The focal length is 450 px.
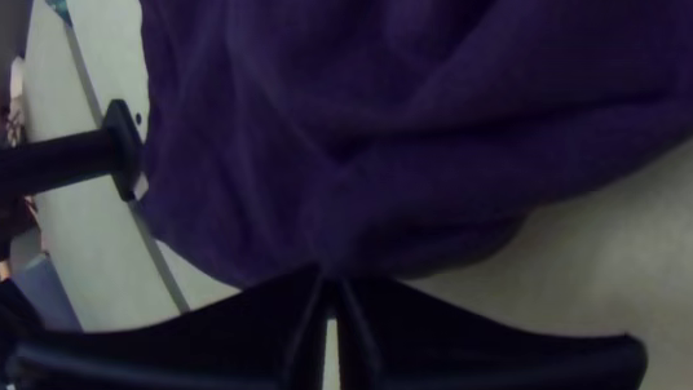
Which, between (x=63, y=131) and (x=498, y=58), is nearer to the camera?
(x=498, y=58)

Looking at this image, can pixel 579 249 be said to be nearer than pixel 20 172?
Yes

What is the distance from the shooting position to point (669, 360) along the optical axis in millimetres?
89

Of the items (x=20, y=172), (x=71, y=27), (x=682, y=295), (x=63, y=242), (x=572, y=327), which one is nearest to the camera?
(x=682, y=295)

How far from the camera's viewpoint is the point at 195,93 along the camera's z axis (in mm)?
147

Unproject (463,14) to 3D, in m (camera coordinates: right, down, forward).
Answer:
(0.022, -0.033, 0.075)

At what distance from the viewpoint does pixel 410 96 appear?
0.08m

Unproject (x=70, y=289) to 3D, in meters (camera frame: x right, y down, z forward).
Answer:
(-0.361, 0.133, 0.496)

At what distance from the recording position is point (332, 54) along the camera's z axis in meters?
0.09

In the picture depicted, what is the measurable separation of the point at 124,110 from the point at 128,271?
0.423 feet

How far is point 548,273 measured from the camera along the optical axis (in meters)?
0.11

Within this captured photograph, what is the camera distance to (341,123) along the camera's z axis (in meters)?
0.09

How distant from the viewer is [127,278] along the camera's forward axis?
300mm

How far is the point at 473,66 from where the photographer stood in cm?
7.2

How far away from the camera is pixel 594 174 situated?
0.07m

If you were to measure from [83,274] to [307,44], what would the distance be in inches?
16.87

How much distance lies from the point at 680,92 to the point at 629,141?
0.01m

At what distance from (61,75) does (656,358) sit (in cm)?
40.6

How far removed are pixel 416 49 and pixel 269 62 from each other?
1.38 inches

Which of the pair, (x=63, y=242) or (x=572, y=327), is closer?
(x=572, y=327)

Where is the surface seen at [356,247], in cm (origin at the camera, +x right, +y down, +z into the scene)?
(0.2, 1.1, 9.2)

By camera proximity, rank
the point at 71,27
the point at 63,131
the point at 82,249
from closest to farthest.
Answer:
1. the point at 71,27
2. the point at 63,131
3. the point at 82,249

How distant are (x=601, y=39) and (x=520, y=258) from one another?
0.06 m
